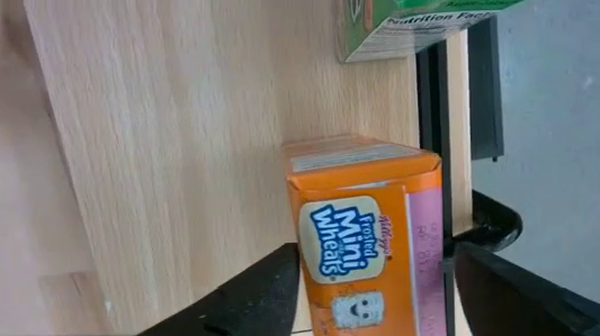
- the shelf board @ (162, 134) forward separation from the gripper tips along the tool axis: 10.2 centimetres
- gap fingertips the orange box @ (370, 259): 1.0 centimetres
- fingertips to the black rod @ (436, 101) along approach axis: 15.5 centimetres
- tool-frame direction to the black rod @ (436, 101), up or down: up
